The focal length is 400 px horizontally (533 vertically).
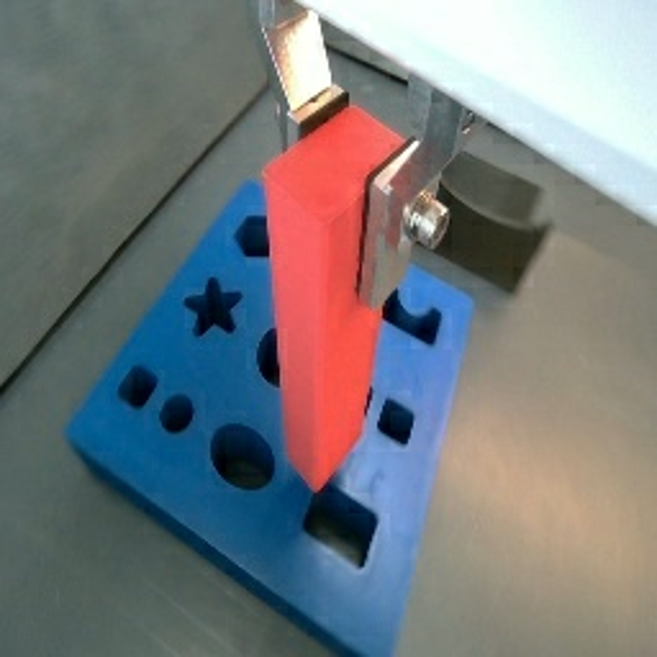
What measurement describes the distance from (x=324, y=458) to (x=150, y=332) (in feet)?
0.56

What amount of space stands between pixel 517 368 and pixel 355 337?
0.28 metres

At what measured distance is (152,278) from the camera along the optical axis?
1.277 ft

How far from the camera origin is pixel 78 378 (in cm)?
33.5

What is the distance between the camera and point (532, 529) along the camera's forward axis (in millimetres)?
313

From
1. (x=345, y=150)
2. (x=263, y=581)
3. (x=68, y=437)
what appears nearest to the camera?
(x=345, y=150)

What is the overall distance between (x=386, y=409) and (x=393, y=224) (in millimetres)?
202

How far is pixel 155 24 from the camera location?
43.5cm

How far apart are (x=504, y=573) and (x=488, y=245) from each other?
0.23 meters

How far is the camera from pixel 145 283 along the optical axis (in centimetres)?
38.5

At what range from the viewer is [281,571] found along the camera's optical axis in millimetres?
237

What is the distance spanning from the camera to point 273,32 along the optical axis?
0.387 ft

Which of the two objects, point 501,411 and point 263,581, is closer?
point 263,581

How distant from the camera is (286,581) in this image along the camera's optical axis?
235 mm

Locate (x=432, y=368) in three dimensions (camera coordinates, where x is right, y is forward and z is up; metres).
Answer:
(0.087, 0.313, -0.022)

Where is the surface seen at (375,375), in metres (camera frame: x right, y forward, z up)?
(0.042, 0.304, -0.025)

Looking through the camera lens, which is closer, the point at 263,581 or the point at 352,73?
the point at 263,581

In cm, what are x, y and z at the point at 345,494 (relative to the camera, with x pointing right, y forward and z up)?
(1.6, 26.3, -8.0)

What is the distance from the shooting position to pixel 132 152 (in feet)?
1.35

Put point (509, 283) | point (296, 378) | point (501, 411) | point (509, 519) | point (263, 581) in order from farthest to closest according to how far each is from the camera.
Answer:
1. point (509, 283)
2. point (501, 411)
3. point (509, 519)
4. point (263, 581)
5. point (296, 378)

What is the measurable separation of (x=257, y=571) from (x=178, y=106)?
39.3 cm

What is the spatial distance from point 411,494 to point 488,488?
9.8cm
